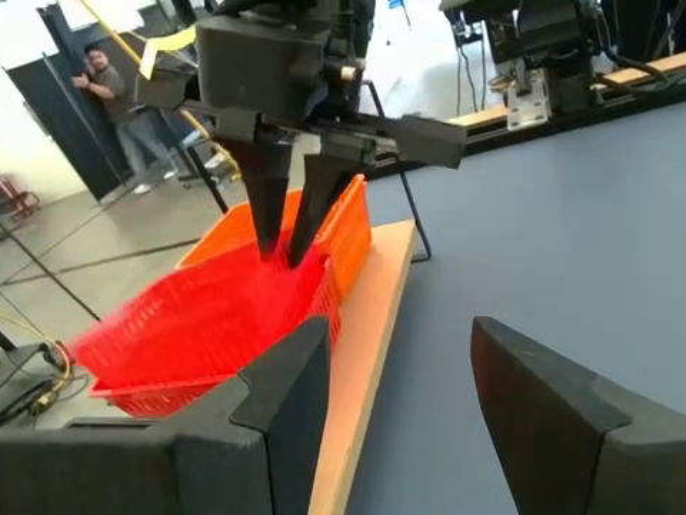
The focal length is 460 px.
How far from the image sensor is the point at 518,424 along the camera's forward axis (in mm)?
79

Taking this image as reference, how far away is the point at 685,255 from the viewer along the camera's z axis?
32.8cm

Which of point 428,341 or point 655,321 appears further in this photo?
point 428,341

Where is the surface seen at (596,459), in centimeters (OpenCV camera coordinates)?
(3.2, 2.6, 5.7)

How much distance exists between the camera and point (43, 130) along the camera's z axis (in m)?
4.414

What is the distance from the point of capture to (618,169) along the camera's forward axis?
0.453 metres

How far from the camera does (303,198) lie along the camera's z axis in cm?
26.2

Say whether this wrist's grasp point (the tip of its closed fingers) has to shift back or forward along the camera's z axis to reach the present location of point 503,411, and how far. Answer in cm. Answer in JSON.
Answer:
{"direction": "back", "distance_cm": 2.5}

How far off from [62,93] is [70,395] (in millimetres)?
3322

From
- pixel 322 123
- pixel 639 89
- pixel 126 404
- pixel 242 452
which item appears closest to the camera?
pixel 242 452

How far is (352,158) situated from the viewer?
24.1 cm

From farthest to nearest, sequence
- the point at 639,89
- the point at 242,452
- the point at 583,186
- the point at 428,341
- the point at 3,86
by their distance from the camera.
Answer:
the point at 3,86, the point at 639,89, the point at 583,186, the point at 428,341, the point at 242,452

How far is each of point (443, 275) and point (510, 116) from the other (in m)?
0.306

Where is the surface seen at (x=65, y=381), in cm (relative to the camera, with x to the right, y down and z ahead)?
(-136.7, 60.9, 228.9)

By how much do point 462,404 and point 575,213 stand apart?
22.9 cm

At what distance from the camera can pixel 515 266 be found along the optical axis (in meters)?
0.394

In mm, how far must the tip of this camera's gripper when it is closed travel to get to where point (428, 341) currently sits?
263

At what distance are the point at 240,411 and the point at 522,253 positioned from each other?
0.383 metres

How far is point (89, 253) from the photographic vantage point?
3.777 m

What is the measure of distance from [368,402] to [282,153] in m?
0.159

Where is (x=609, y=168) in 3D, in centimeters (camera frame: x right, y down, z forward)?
(27.1, -9.1, 46.1)

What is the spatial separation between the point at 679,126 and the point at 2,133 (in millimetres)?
5329

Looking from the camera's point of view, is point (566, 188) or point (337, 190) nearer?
point (337, 190)

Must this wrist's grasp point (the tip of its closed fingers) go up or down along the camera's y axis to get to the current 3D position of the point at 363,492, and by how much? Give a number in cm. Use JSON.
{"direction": "down", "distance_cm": 12.1}

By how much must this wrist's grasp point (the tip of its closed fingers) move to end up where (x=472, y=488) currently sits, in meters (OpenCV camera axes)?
(0.058, 0.107, 0.142)

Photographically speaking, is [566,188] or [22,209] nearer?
[566,188]

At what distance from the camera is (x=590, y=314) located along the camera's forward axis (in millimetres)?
319
